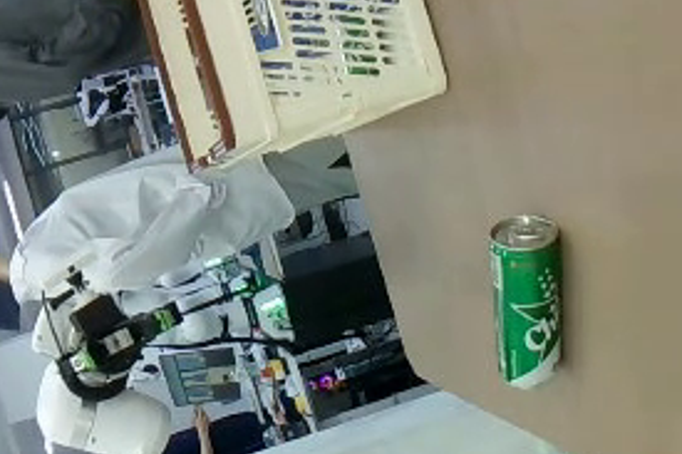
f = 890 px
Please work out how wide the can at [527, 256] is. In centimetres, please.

5.0 cm.

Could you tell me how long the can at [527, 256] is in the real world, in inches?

5.4 in.

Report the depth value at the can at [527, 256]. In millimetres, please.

648 mm.

